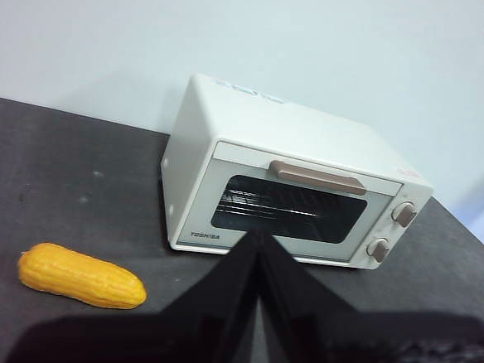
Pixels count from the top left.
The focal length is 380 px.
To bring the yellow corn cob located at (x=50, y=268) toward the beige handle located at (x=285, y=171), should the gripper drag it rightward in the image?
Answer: yes
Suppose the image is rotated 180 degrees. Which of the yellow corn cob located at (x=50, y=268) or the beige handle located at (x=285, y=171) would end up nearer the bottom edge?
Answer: the beige handle
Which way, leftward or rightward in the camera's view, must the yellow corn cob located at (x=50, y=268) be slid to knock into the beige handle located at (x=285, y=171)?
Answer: rightward
